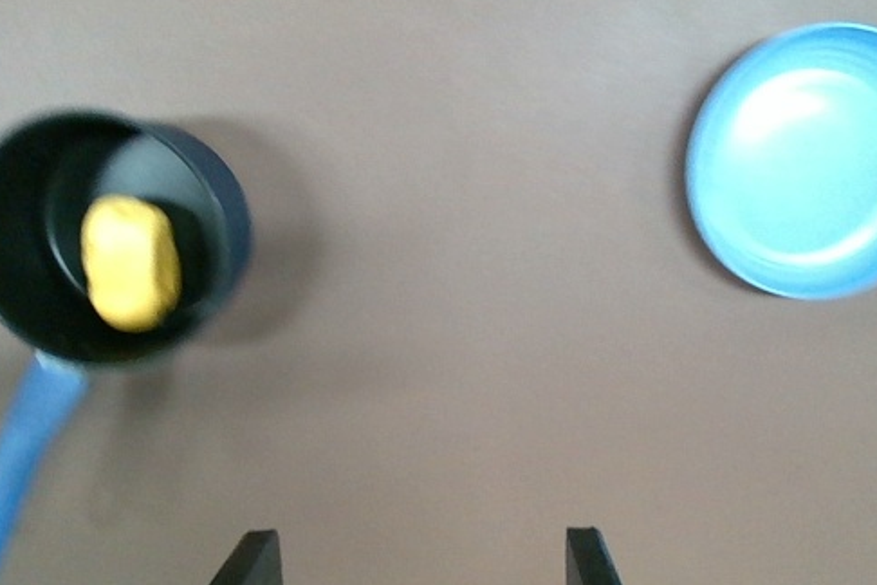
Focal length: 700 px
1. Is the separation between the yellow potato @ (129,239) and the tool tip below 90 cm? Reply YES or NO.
YES.
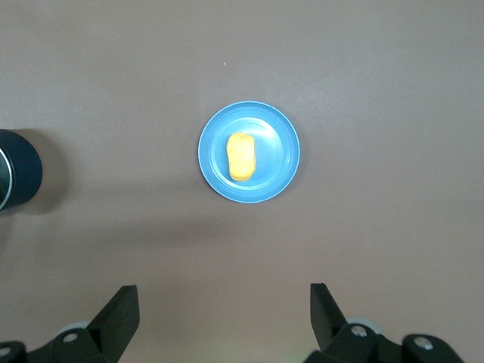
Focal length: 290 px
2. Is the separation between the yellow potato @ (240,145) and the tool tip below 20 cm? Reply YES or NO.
NO.
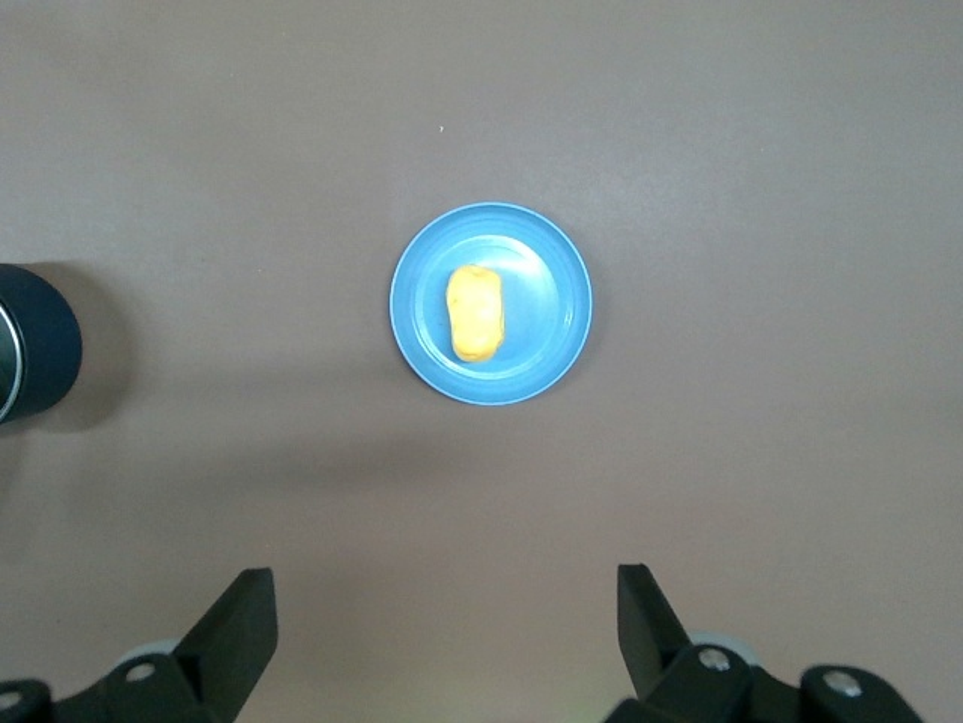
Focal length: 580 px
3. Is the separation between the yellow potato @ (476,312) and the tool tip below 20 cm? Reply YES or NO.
NO.
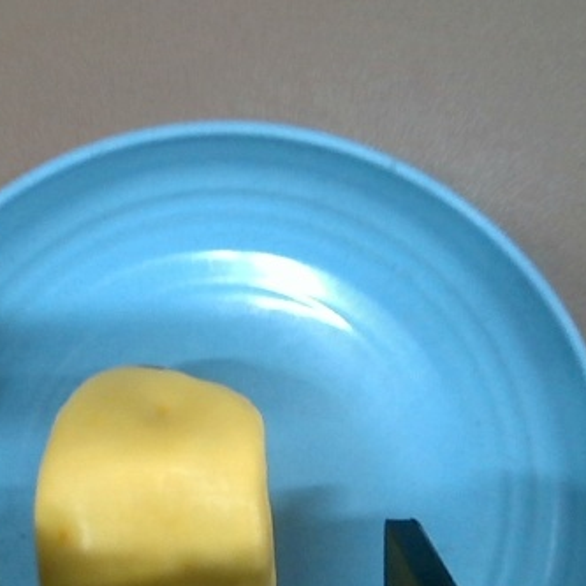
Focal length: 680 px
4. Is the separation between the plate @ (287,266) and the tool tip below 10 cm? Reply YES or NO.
YES.
